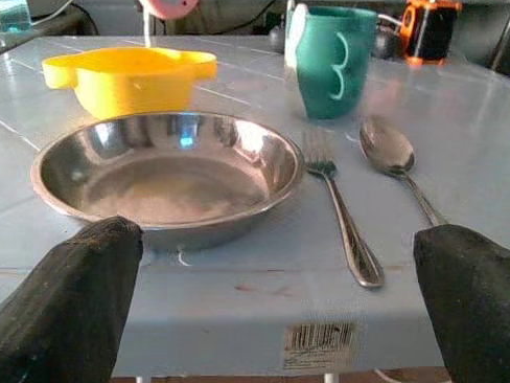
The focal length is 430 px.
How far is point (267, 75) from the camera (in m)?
0.558
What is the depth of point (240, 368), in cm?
20.2
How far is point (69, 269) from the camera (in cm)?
7.1
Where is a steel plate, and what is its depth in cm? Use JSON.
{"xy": [169, 179], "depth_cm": 29.0}
